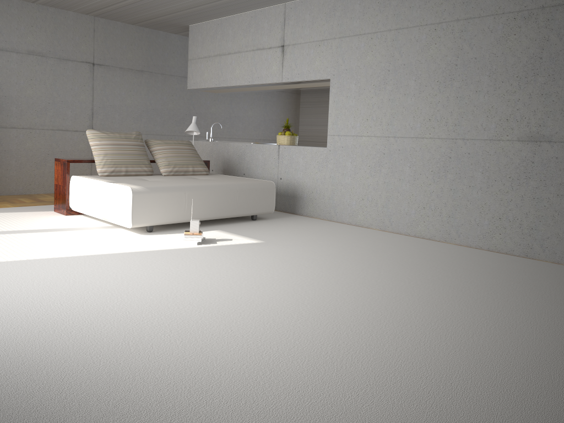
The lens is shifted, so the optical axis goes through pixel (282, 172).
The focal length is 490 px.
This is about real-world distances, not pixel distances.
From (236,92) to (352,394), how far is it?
773cm

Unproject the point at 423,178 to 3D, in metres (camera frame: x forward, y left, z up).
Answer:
(5.75, -1.67, -0.07)

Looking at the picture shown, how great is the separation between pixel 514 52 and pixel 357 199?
8.36ft

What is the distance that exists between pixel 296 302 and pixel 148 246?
201 centimetres

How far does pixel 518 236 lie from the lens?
16.4 feet

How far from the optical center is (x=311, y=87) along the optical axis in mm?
7828

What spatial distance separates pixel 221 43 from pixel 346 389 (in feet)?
23.4

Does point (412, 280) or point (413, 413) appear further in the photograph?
point (412, 280)

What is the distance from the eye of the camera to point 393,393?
2117 millimetres

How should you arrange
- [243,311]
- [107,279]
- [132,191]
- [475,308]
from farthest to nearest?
[132,191] > [107,279] > [475,308] > [243,311]

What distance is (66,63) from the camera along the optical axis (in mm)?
8405

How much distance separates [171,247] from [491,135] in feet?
11.5

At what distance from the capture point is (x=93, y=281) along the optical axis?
139 inches

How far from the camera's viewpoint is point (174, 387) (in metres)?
2.09

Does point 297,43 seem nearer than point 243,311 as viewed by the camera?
No

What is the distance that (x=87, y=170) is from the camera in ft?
28.9

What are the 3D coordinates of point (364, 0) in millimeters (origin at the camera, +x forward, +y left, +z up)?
(6305, -1066, 2231)

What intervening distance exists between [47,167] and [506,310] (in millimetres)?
7539

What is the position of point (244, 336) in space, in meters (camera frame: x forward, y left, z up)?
(2.66, 0.20, -0.90)

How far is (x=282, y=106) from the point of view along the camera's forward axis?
12214 mm

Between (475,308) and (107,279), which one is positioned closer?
(475,308)

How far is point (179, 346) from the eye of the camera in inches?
98.2

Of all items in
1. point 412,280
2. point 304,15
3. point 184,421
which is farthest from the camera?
point 304,15
